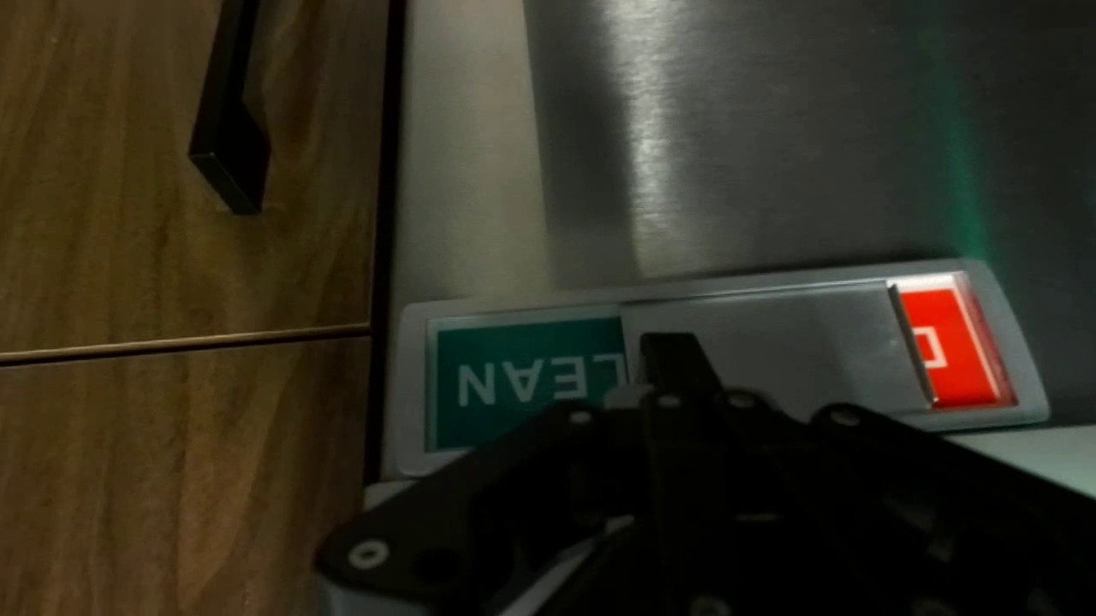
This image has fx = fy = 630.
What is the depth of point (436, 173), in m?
0.22
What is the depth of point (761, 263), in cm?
19.7
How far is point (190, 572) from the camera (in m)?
0.18
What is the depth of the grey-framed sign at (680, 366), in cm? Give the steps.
Real size ≈ 17.9 cm
Edges: (393, 392), (1024, 337)
Apparent size = sqrt((1024 - 393)^2 + (392 - 337)^2) = 633 px
Distance = focal length * real size / apparent size = 630 * 17.9 / 633 = 17.8 cm
